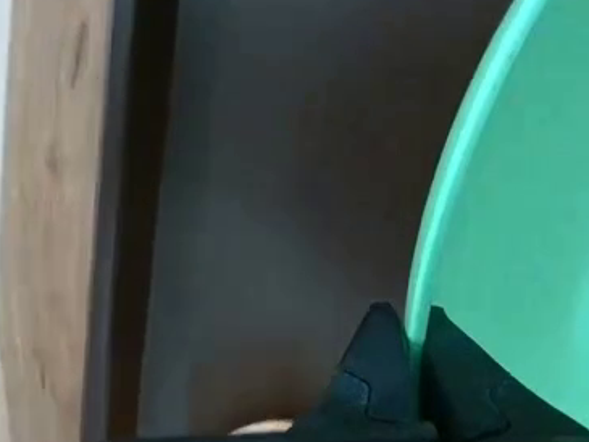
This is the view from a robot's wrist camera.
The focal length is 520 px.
Question: Is the surface at (123, 126) nearer the camera than the surface at (260, 384) is?
[A] No
[B] Yes
Answer: B

Question: Need depth of the surface at (120, 110) from the camera.
[A] 12.1 centimeters
[B] 22.7 centimeters
Answer: B

Question: camera to the surface at (102, 394) distance pls
[A] 16.0 centimeters
[B] 25.5 centimeters
Answer: B

Question: What is the Euclidean distance between the surface at (123, 126) and the surface at (229, 279)?
[A] 8.2 centimeters
[B] 21.6 centimeters
[C] 13.3 centimeters
Answer: A

Question: how far away is the surface at (271, 289) from the camera in this shot
[A] 125.1 centimeters
[B] 43.7 centimeters
[C] 74.0 centimeters
[D] 25.9 centimeters
Answer: D

Question: please estimate depth for the surface at (229, 279)
[A] 25.5 centimeters
[B] 63.7 centimeters
[C] 100.6 centimeters
[D] 40.3 centimeters
Answer: A

Question: In this picture, how far from the camera is the surface at (549, 99)?
[A] 10.2 centimeters
[B] 21.1 centimeters
[C] 43.9 centimeters
Answer: A

Question: what's the real distance the surface at (260, 384) to the surface at (271, 289)
[A] 5.1 centimeters
[B] 8.4 centimeters
[C] 13.9 centimeters
[D] 22.9 centimeters
Answer: A

